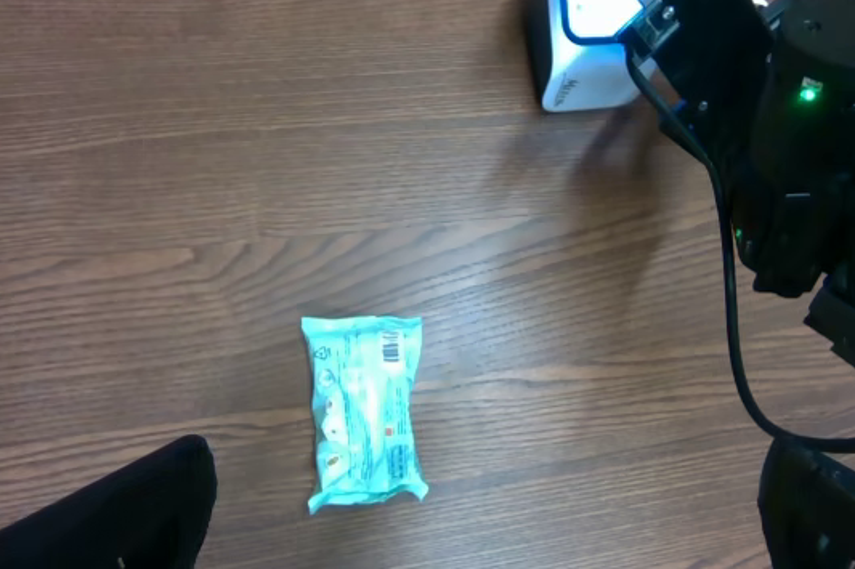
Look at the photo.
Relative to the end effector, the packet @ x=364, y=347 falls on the left.
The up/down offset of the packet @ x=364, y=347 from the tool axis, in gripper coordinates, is 132 millimeters down.
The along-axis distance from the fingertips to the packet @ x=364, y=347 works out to 242 millimeters.
